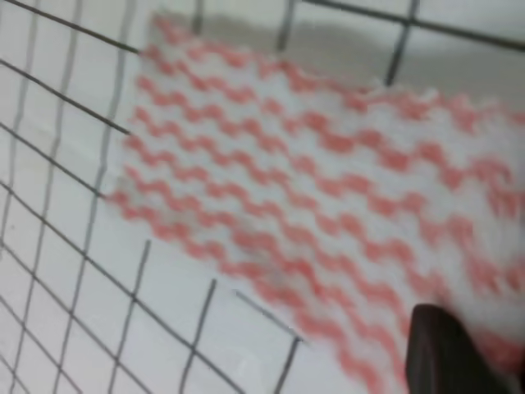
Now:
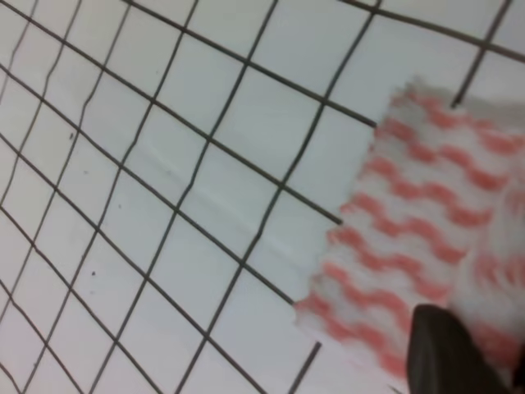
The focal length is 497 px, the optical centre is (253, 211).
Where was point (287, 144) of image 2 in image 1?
[106, 88]
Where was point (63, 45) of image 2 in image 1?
out of view
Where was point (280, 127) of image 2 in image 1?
[101, 75]
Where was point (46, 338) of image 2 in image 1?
out of view
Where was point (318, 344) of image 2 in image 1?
[148, 241]
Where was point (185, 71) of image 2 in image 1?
[40, 45]
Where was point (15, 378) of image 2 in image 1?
out of view
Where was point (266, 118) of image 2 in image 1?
[91, 70]
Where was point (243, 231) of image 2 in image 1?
[92, 166]
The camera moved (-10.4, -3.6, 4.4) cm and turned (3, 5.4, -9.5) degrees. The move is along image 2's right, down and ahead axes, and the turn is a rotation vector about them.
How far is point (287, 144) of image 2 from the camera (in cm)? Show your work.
Same point in image 1: (106, 88)
Lens distortion: small
With the camera's turn undone = (106, 88) rotated by (-3, -5.4, 9.5) degrees = (77, 85)
Disparity in x = 77 − 287 = -210 px
Pixels from centre = 77 − 253 = -176 px
Depth = (focal length × move right − pixels from centre × move ahead) / disparity = (497 × (-10.4) − (-176) × 4.4) / (-210) = (-5168.8 − (-774.4)) / (-210) = -4394.4 / (-210) = 20.9 cm
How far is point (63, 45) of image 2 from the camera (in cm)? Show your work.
Same point in image 1: out of view, so can't triangulate
Estimated depth ≈ 30.9 cm
